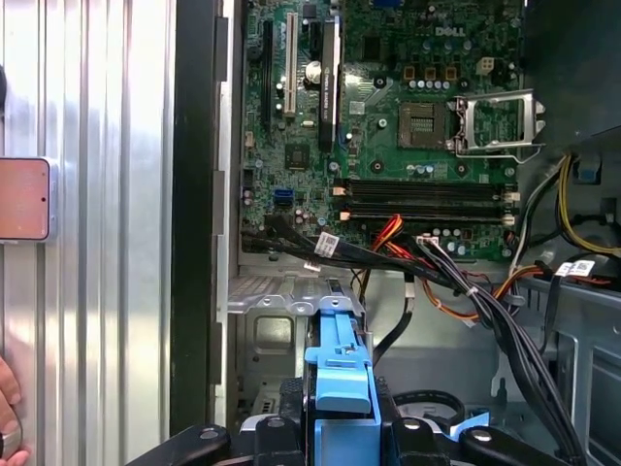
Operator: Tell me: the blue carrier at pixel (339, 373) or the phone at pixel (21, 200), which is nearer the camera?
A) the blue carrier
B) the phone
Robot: A
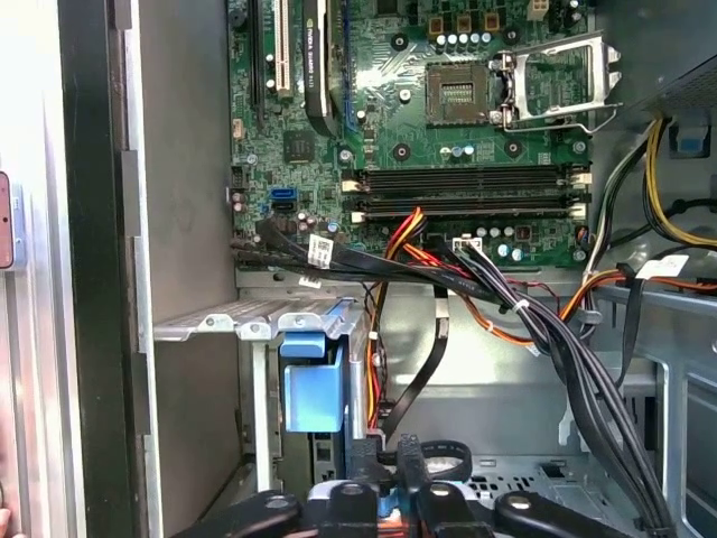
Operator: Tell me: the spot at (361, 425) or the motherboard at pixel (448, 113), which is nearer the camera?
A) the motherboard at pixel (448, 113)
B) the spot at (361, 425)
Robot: B
